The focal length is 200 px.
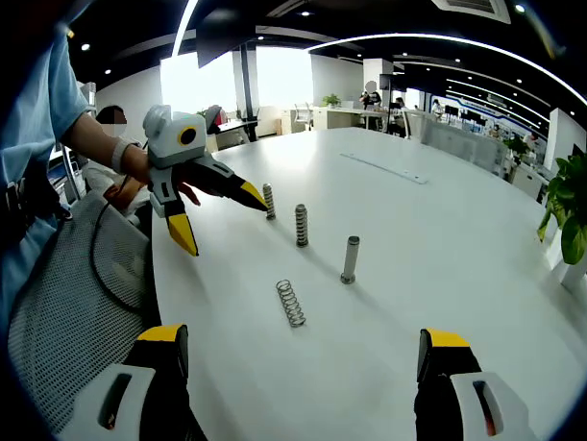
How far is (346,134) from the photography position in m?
0.930

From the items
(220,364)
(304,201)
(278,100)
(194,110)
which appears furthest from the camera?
(278,100)

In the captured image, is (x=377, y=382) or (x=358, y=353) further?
(x=358, y=353)

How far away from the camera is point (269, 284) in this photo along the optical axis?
22.1 centimetres

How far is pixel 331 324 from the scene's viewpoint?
0.572 ft

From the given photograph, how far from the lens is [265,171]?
528 mm

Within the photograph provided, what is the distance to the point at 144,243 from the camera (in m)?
0.305

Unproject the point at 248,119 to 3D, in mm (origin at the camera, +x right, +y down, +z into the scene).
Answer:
(-257, -577, 1041)

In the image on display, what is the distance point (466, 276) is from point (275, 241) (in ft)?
0.909

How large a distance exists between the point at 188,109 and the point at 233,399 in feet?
14.811

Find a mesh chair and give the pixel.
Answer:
(68, 326)

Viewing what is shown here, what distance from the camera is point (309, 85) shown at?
4189mm

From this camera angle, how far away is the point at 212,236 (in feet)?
0.999

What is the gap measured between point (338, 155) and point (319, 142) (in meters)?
0.204

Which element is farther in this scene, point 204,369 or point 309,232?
point 309,232

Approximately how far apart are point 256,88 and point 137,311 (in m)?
4.777

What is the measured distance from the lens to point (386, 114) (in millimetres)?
3041

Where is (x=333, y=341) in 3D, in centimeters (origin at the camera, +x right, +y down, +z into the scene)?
(3.6, 10.9, 15.9)
